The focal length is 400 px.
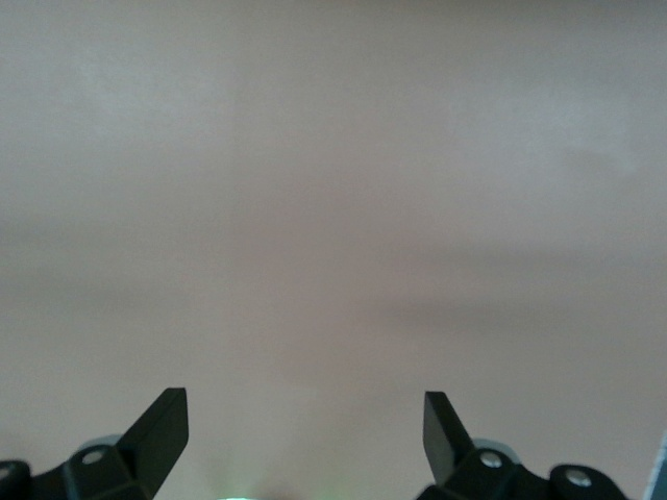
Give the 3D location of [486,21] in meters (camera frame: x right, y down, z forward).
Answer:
(0.198, -0.304, 0.528)

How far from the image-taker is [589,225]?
1.959ft

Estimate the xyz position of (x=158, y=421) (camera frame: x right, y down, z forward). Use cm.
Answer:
(-5.5, 5.3, 12.5)

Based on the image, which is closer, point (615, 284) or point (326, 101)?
point (326, 101)

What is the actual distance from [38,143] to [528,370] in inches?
31.46

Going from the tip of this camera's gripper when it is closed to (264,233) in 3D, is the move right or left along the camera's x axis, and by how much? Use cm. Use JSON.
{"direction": "left", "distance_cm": 9.3}

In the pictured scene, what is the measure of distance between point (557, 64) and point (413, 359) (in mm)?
472

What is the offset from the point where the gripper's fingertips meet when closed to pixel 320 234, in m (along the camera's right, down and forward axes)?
(-0.012, -0.084, 0.421)

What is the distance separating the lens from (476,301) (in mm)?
618

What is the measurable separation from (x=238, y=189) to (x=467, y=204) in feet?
1.078

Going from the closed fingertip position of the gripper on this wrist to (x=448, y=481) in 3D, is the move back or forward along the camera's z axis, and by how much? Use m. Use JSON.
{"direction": "back", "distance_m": 0.061}

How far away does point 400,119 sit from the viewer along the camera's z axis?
55.2cm

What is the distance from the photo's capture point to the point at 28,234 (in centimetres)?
56.9

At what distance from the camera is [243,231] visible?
579 mm

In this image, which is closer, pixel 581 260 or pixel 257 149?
pixel 257 149

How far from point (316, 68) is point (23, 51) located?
1.236ft

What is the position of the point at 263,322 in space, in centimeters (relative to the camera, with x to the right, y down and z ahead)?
(-11.1, 10.7, 61.2)

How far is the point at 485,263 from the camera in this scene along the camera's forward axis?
60.4 centimetres

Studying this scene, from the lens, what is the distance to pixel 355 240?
58.9 centimetres

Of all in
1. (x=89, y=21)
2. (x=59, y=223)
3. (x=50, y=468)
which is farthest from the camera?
(x=50, y=468)

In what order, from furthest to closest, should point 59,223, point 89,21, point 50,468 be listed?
point 50,468 > point 59,223 > point 89,21

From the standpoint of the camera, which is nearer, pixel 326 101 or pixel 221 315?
pixel 326 101

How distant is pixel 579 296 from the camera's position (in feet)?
2.042

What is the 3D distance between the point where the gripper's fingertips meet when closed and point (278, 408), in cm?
52.7

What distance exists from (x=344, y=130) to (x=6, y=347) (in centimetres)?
60.1

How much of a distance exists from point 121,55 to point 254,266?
32.8cm

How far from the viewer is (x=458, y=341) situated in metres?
0.631
